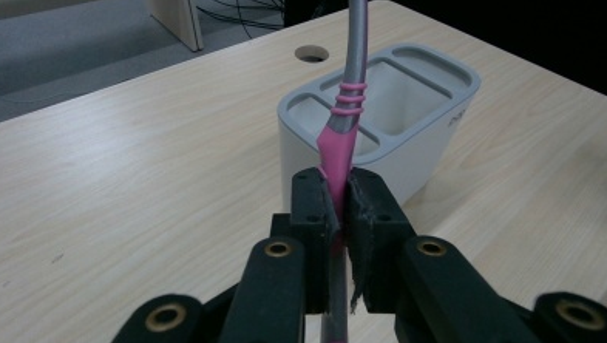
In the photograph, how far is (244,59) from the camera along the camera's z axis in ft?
1.517

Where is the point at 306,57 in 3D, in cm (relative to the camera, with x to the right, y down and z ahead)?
(0.5, -17.1, 50.6)

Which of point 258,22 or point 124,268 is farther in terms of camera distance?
point 258,22

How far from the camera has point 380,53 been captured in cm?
26.1

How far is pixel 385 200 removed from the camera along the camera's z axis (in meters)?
0.085

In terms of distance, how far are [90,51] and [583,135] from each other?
1919 millimetres

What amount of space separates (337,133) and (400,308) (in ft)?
0.155

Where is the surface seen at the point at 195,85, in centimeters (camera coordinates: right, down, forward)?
(-13.3, -10.6, 41.5)

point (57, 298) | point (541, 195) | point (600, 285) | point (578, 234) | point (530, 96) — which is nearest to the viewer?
point (57, 298)

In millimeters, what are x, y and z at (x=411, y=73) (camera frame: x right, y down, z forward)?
(81, -73, 249)

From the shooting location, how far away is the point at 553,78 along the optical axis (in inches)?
18.95

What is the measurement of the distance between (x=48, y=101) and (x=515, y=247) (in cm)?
165.1

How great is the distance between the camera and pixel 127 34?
5.756 feet

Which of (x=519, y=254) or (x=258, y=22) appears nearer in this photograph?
(x=519, y=254)

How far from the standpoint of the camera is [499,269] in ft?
0.879

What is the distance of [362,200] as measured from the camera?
0.282ft

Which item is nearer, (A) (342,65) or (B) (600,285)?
(B) (600,285)

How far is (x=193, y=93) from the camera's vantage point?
0.403m

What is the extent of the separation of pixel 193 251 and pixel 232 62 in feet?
0.935

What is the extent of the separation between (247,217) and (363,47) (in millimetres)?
219

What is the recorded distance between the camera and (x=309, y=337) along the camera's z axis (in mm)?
225

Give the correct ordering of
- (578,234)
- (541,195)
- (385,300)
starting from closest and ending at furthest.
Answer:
1. (385,300)
2. (578,234)
3. (541,195)

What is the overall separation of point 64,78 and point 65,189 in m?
1.498
